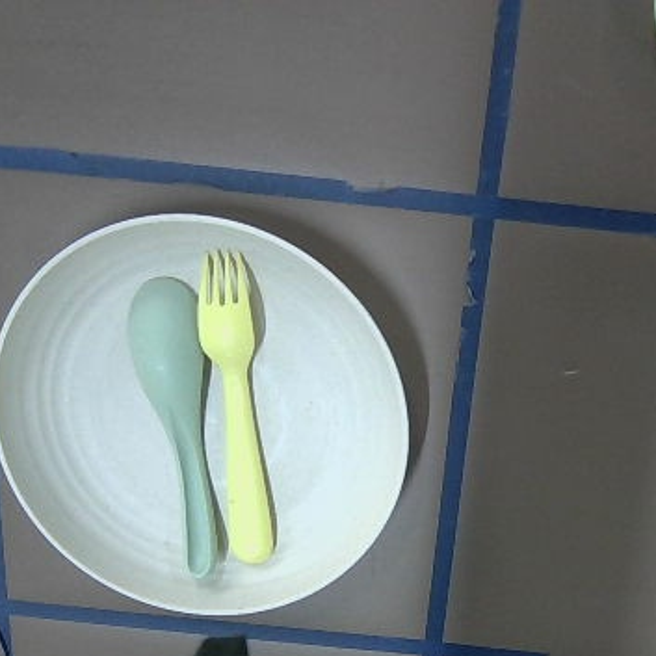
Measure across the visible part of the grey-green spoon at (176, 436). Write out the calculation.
True span ≈ 14.7 cm
Edges: (157, 280), (194, 575)
Apparent span = √((194 - 157)² + (575 - 280)²) = 297 px
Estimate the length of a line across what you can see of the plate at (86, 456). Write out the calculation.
True span ≈ 19.6 cm
Edges: (199, 216), (199, 612)
Apparent span = 612 - 216 = 396 px
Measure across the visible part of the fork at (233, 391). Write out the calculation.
True span ≈ 15.6 cm
Edges: (216, 251), (255, 562)
Apparent span = √((255 - 216)² + (562 - 251)²) = 313 px
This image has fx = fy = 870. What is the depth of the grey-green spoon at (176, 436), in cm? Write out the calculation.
Distance = focal length · true span / apparent span = 870 · 14.7 / 297 = 43.1 cm
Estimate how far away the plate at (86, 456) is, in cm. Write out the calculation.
Distance = focal length · true span / apparent span = 870 · 19.6 / 396 = 43.1 cm
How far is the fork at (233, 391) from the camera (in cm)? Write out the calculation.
Distance = focal length · true span / apparent span = 870 · 15.6 / 313 = 43.4 cm
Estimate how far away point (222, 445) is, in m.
0.435
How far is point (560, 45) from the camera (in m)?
0.375
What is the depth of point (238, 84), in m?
0.385
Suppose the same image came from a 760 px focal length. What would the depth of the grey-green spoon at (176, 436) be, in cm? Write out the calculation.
Distance = focal length · true span / apparent span = 760 · 14.7 / 297 = 37.6 cm
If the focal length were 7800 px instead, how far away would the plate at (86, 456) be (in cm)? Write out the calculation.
Distance = focal length · true span / apparent span = 7800 · 19.6 / 396 = 386.1 cm
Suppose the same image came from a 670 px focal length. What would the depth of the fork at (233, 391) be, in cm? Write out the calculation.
Distance = focal length · true span / apparent span = 670 · 15.6 / 313 = 33.4 cm
